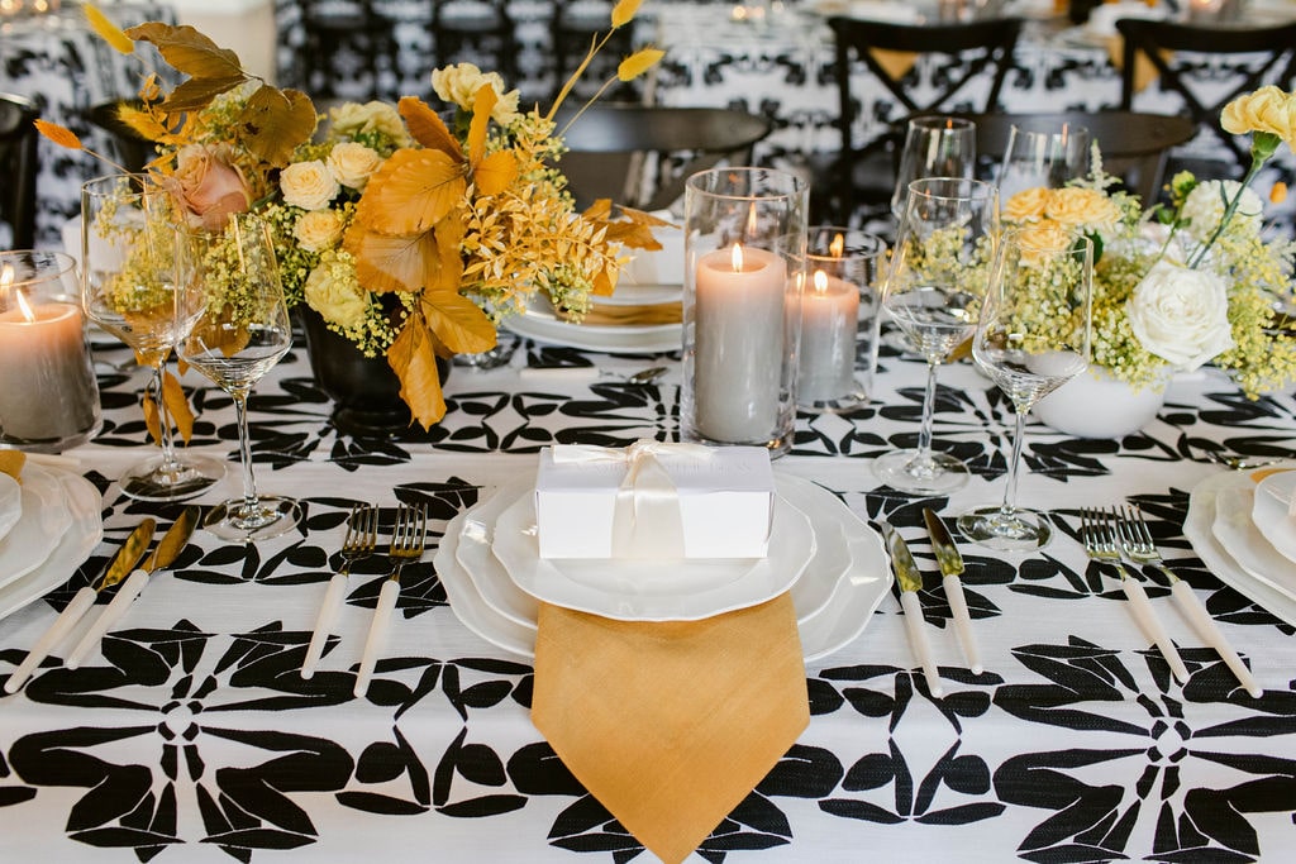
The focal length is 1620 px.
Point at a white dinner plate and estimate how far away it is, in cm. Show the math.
Location: (813, 629)
Endpoints: (447, 593), (891, 582)
Apparent size = √((891 - 447)² + (593 - 582)²) = 444 px
Physical size ≈ 28.2 cm
Distance from the camera = focal length · physical size / apparent size = 1620 · 28.2 / 444 = 102.9 cm
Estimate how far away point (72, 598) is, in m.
1.035
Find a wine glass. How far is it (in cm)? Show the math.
Location: (236, 349)
Endpoints: (230, 218), (252, 539)
Apparent size = √((252 - 230)² + (539 - 218)²) = 322 px
Physical size ≈ 22.1 cm
Distance from the camera = focal length · physical size / apparent size = 1620 · 22.1 / 322 = 111.2 cm
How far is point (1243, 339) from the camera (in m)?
1.191
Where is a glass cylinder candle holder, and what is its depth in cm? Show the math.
Location: (743, 306)
Endpoints: (738, 443), (748, 168)
Apparent size = √((748 - 738)² + (443 - 168)²) = 275 px
Physical size ≈ 20.3 cm
Distance from the camera = focal length · physical size / apparent size = 1620 · 20.3 / 275 = 119.6 cm
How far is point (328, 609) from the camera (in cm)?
101.9
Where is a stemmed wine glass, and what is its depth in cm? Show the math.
Location: (139, 311)
Endpoints: (115, 173), (175, 500)
Apparent size = √((175 - 115)² + (500 - 173)²) = 332 px
Physical size ≈ 23.4 cm
Distance from the camera = focal length · physical size / apparent size = 1620 · 23.4 / 332 = 114.2 cm
